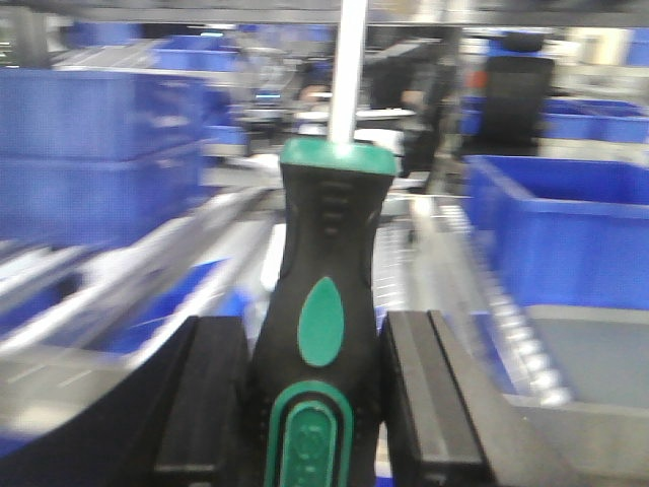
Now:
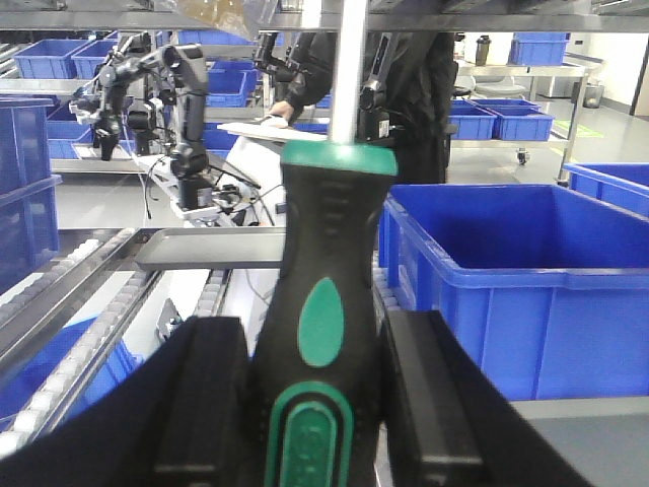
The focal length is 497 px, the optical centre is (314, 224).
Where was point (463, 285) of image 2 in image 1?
[533, 209]
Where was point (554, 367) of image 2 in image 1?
[603, 285]
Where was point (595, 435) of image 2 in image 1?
[633, 336]
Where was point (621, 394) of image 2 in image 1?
out of view
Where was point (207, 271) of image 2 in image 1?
hidden
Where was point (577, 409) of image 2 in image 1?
[620, 319]
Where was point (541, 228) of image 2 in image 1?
[613, 200]
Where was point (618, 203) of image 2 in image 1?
out of view
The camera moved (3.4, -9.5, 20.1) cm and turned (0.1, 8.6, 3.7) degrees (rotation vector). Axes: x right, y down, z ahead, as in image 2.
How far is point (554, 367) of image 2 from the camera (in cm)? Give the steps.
In image 1: (603, 285)
Lens distortion: small
Corrected for the turn = (603, 285) rotated by (-0.1, -8.6, -3.7) degrees = (514, 266)
Disparity in y = 266 - 367 = -101 px
Pixels from centre = 266 - 224 = 42 px
Depth = (focal length * move down - pixels from centre * move ahead) / disparity = (497 * (-9.5) - 42 * 20.1) / (-101) = (-4721.5 - 844.2) / (-101) = -5565.7 / (-101) = 55.1 cm
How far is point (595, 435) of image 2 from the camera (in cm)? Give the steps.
In image 1: (633, 336)
Lens distortion: small
Corrected for the turn = (633, 336) rotated by (-0.1, -8.6, -3.7) degrees = (542, 311)
Disparity in y = 311 - 435 = -124 px
Pixels from centre = 311 - 224 = 87 px
Depth = (focal length * move down - pixels from centre * move ahead) / disparity = (497 * (-9.5) - 87 * 20.1) / (-124) = (-4721.5 - 1748.7) / (-124) = -6470.2 / (-124) = 52.2 cm
